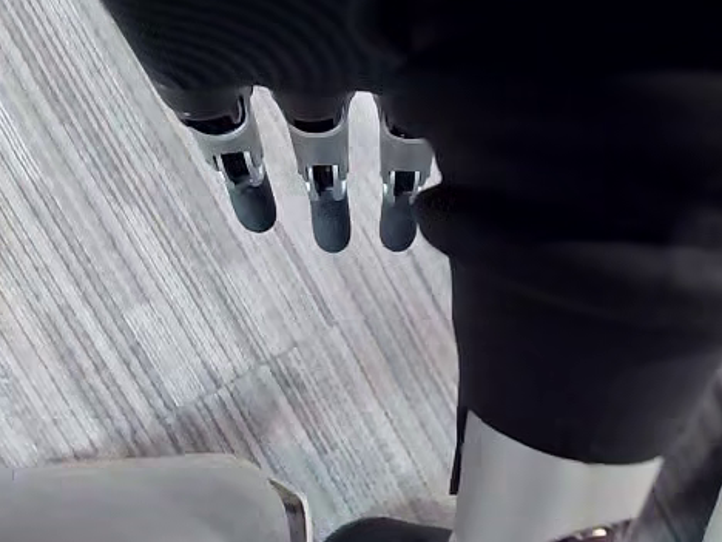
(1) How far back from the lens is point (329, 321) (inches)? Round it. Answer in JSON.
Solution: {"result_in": 20}
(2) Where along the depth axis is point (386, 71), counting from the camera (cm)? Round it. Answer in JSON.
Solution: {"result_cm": 6}
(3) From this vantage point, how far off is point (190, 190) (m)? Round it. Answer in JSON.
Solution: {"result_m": 0.50}
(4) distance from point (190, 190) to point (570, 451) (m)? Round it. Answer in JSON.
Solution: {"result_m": 0.49}
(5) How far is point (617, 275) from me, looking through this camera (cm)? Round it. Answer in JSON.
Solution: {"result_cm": 5}
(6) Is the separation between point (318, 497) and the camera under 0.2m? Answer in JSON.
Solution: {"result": false}
